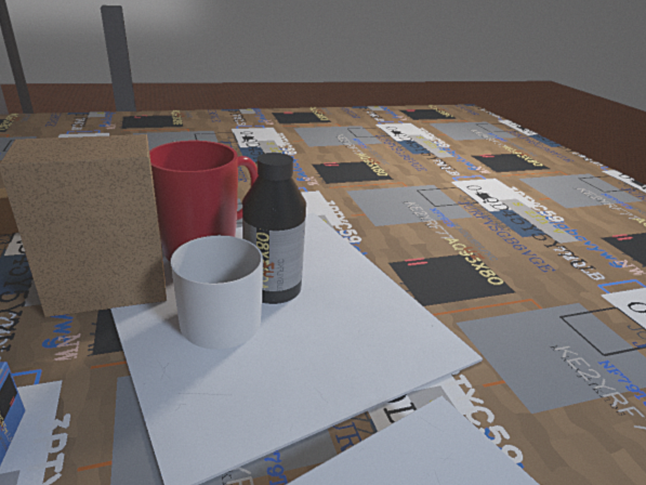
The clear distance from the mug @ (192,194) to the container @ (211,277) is 0.046 m.
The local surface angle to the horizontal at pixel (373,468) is 0°.
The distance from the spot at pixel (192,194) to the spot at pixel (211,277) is 0.078 m.
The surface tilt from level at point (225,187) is 89°.
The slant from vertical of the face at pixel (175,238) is 5°.
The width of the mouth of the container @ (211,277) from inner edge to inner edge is 0.069 m.
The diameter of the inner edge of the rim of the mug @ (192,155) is 0.080 m.
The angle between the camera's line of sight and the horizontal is 30°.
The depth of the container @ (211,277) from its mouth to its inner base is 0.060 m.
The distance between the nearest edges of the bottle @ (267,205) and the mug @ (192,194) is 0.032 m.
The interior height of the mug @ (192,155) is 0.099 m.
